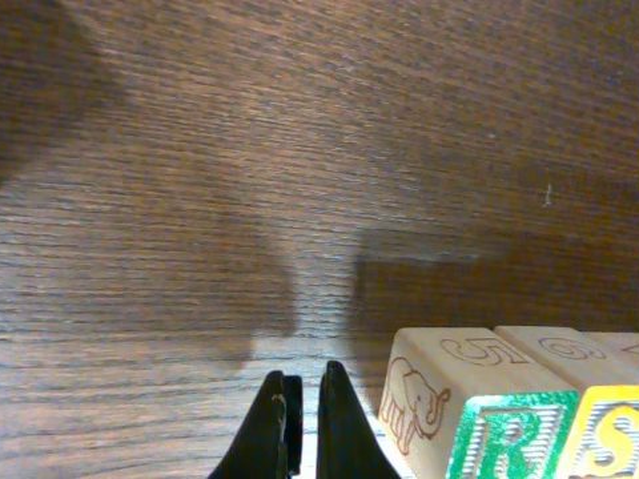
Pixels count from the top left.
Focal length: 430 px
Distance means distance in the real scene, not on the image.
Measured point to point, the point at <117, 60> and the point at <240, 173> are 3 centimetres apart.
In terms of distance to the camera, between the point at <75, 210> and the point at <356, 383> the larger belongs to the point at <356, 383>.
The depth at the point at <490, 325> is 13 centimetres.
